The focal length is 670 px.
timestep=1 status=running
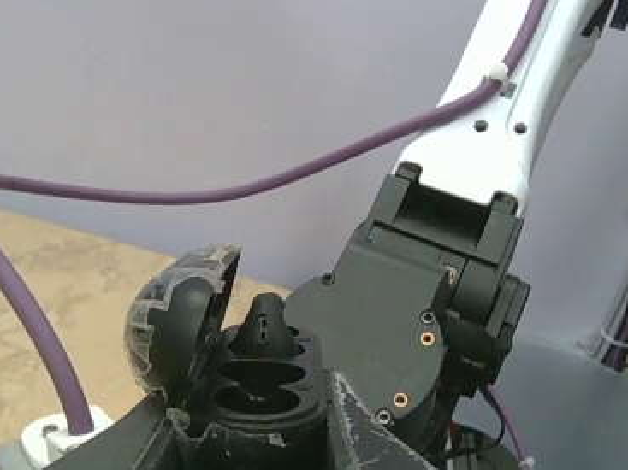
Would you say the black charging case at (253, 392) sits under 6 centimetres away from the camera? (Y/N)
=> N
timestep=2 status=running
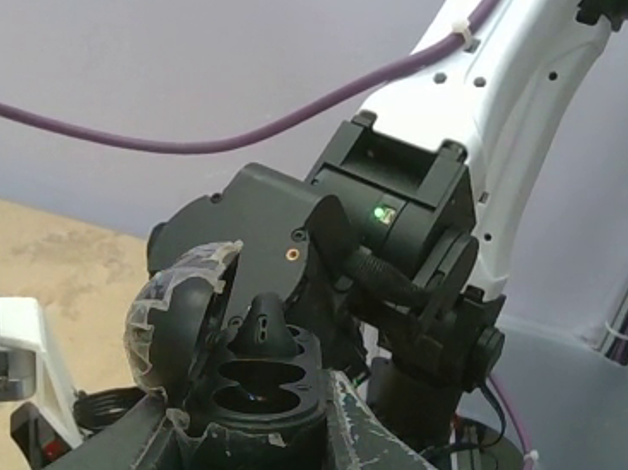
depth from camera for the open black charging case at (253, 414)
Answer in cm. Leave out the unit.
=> 11.3
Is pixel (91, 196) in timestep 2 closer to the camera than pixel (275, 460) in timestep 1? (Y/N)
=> N
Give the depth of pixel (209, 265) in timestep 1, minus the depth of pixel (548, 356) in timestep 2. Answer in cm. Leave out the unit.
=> -61.4
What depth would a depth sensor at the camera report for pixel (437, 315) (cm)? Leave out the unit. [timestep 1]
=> 23.0
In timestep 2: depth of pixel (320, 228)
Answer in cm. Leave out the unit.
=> 22.8
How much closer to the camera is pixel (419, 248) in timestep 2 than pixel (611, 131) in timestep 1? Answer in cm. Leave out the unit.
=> 44.2
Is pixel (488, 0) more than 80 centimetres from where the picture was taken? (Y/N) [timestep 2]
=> N
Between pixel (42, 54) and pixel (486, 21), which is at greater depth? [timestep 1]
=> pixel (42, 54)
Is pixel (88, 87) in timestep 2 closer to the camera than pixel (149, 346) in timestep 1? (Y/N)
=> N
